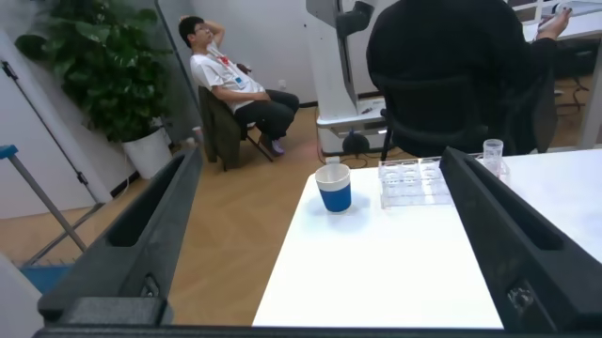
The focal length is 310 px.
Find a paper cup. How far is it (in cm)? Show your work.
Location: (333, 175)
Edges: (332, 164), (334, 211)
Size in the image = √((334 − 332)² + (211 − 164)²) = 47 px
Actual size ≈ 10.3 cm
Depth = focal length × actual size ÷ size in the image = 310 × 10.3 ÷ 47 = 67.9 cm
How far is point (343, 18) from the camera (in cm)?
197.4
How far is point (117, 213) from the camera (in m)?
2.501
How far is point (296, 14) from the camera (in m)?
3.205
